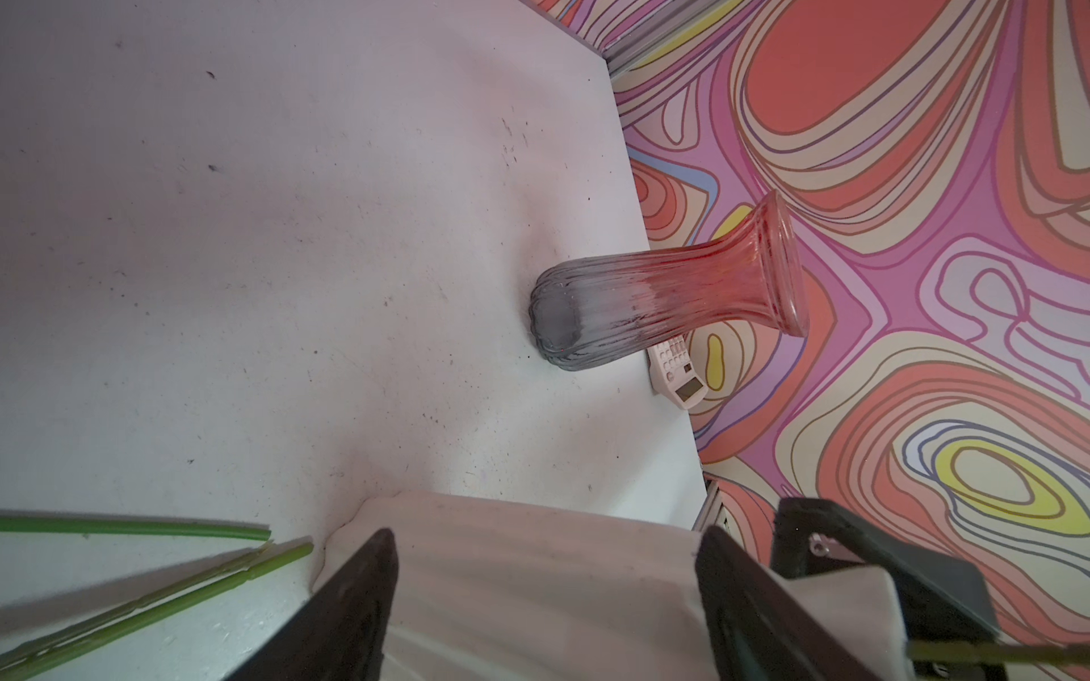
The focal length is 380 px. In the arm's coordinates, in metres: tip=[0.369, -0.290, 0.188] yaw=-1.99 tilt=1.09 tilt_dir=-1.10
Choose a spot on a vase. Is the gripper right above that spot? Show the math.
Vase: at (611, 306)
Where the gripper would land: (288, 505)
Error right in the image ~ 0.183 m
Error up in the image ~ 0.135 m
Image right, in the arm's axes = (cos(yaw), sin(yaw)) = (cos(-1.99), sin(-1.99)) = (-0.407, -0.913)
Image up, in the arm's axes = (-sin(yaw), cos(yaw)) = (0.913, -0.407)
Move = error right * image right + error up * image up = 0.183 * (-0.407, -0.913) + 0.135 * (0.913, -0.407) = (0.049, -0.222) m
Goal = tip + move = (0.369, -0.290) + (0.049, -0.222) = (0.418, -0.512) m
Distance to move = sqrt(0.049**2 + (-0.222)**2) = 0.227 m
Lined up (within 0.02 m)? 0.227 >= 0.02, so no
